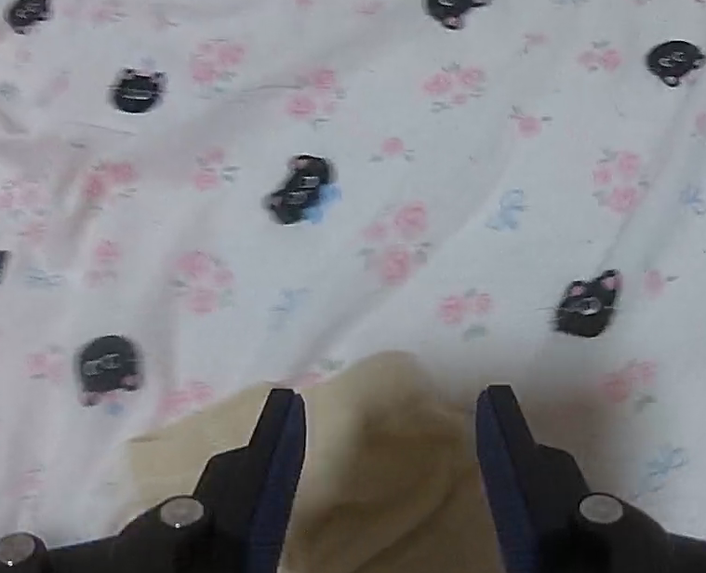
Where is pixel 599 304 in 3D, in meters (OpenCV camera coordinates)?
(0.088, 0.007, 0.193)

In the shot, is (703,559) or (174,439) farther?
(174,439)

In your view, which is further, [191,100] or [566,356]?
[191,100]

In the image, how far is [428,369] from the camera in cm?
20.9

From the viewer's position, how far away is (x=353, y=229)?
0.229m

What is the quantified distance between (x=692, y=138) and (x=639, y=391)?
0.113 metres

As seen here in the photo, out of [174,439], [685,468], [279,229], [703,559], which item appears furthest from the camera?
[279,229]

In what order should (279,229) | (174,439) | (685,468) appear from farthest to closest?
(279,229) > (174,439) > (685,468)

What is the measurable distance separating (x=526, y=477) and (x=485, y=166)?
164 millimetres

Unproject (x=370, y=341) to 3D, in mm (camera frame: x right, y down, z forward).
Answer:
(7, 21, 217)

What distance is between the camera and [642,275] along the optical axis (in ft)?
0.638

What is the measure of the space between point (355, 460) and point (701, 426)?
123mm

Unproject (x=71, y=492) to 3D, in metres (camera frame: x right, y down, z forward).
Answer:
(-0.119, 0.087, 0.211)

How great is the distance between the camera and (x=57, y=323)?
0.237m

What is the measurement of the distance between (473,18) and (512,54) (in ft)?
0.095

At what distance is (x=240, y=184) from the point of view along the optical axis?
24.9cm

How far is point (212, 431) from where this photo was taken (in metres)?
0.197

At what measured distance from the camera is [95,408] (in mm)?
219

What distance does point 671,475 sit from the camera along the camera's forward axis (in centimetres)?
17.1

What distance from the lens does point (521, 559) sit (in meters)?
0.075

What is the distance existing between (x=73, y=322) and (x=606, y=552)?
0.761 feet

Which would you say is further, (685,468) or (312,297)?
(312,297)

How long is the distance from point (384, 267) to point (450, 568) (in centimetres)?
11.4
